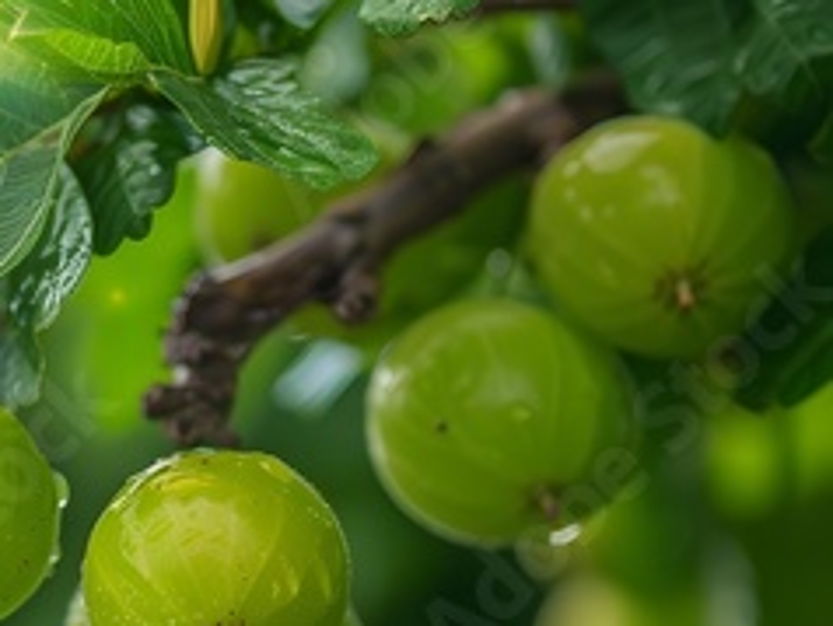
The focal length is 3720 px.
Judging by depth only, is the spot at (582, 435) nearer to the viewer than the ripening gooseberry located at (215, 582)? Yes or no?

No.

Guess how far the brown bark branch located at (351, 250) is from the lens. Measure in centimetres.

The camera is 30.2cm from the brown bark branch located at (351, 250).

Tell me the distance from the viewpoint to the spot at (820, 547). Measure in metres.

About 0.440m from the camera.

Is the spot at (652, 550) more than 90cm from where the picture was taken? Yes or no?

No.

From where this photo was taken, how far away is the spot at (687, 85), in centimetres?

Its depth is about 30.1cm.

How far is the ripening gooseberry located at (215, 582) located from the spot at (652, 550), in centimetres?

Somewhere around 19.9cm.

